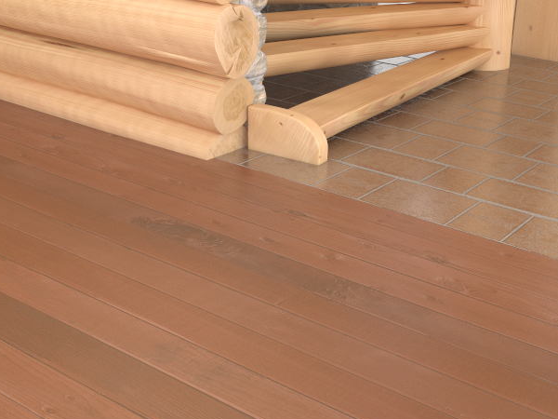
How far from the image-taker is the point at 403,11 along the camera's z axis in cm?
652

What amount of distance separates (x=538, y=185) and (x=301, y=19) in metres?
2.37

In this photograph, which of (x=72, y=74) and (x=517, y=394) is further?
(x=72, y=74)

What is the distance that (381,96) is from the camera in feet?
18.0

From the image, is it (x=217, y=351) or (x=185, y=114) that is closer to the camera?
(x=217, y=351)

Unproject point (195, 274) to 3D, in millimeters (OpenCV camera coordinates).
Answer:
(-347, 271, 3518)

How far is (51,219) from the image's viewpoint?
4.03m

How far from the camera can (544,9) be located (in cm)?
750

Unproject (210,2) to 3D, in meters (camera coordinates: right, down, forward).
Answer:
(-0.38, -1.14, 4.57)

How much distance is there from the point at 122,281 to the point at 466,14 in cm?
454

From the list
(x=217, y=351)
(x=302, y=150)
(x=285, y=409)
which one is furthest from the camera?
(x=302, y=150)

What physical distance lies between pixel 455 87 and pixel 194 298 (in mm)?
3903

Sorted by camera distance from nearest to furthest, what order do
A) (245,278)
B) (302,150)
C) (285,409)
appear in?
(285,409)
(245,278)
(302,150)

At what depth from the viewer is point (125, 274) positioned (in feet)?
11.5

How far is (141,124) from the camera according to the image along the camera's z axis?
5.14m

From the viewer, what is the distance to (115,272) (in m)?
3.53

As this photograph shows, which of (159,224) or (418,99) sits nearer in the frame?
(159,224)

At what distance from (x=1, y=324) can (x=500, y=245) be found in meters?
2.18

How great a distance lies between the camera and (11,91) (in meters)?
5.84

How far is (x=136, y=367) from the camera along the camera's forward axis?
9.45 ft

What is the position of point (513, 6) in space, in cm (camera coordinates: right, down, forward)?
(208, -180, 714)

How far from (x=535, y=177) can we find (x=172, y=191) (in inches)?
80.9

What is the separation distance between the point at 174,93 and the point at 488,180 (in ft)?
6.23
